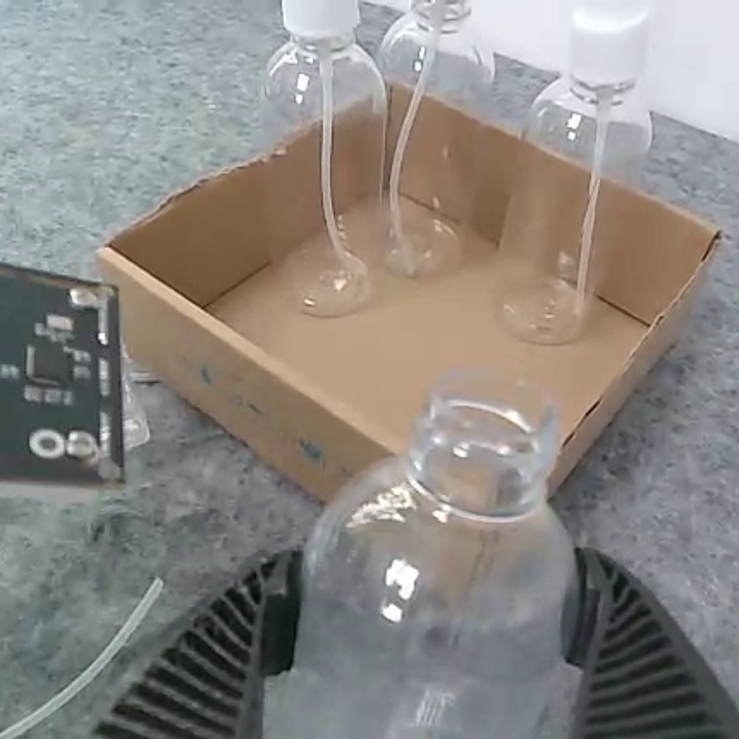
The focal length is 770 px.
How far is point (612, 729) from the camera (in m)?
0.09
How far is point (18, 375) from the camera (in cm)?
12.8
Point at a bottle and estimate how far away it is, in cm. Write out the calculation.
Pixel: (439, 562)
Edge pixels: (304, 581), (560, 641)
Size in pixels = √((560 − 304)² + (641 − 581)²) = 263 px
Physical size ≈ 4.2 cm
Depth = focal length × physical size ÷ size in pixels = 770 × 4.2 ÷ 263 = 12.3 cm
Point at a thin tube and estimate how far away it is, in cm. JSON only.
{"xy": [54, 705], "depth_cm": 21.4}
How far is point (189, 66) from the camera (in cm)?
42.3
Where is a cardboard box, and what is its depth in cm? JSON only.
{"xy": [322, 394], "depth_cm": 21.8}
